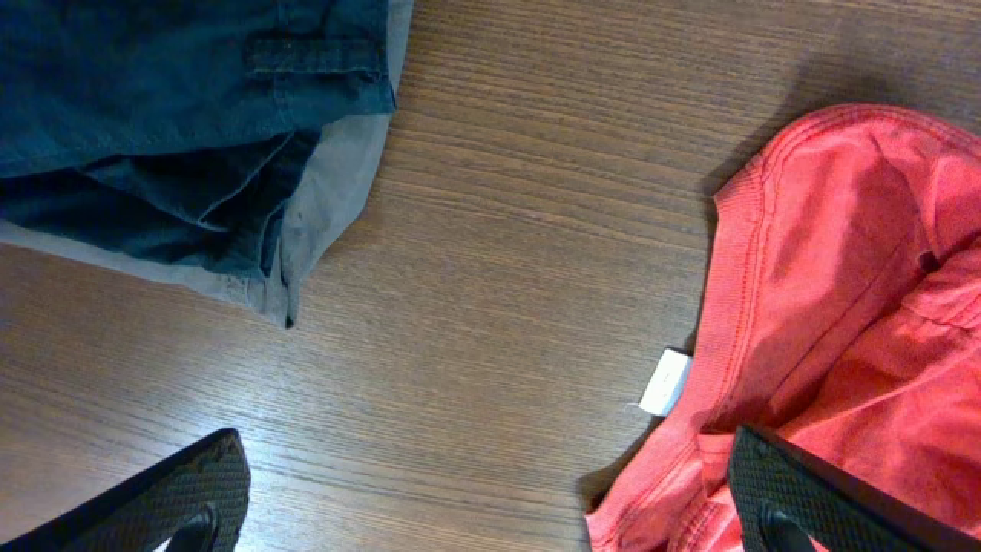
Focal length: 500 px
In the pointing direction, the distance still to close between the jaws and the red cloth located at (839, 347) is 113 mm.
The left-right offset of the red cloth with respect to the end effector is 154 mm to the right.
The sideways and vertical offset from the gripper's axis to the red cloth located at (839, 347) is 154 mm to the right and 52 mm down.
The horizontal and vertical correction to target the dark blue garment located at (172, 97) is 110 mm to the left and 53 mm up.
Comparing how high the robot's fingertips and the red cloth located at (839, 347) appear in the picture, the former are lower.
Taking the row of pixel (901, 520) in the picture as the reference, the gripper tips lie above it.
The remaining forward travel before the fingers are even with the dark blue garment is 109 mm.
